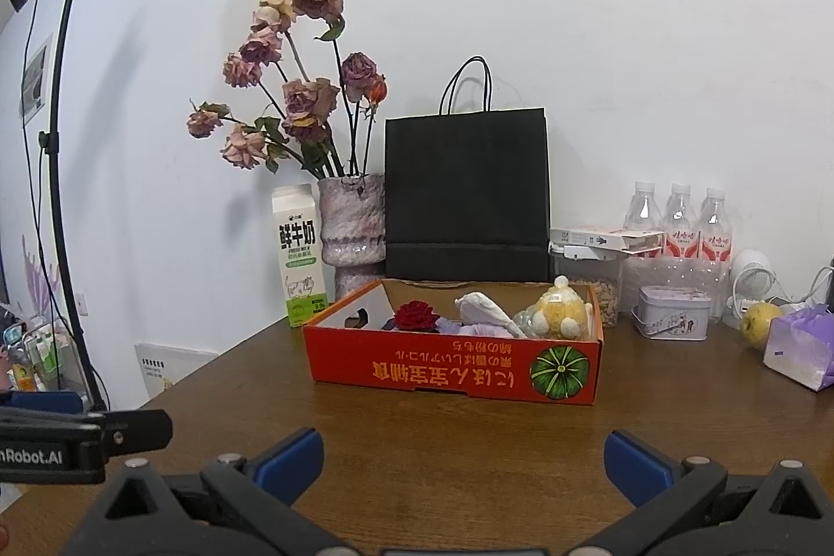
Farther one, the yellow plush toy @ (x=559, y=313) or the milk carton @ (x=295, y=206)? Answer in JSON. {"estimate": "milk carton"}
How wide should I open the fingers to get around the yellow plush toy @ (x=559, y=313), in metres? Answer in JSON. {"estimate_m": 0.058}
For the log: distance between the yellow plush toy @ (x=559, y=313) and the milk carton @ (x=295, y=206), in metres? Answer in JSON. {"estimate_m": 0.471}
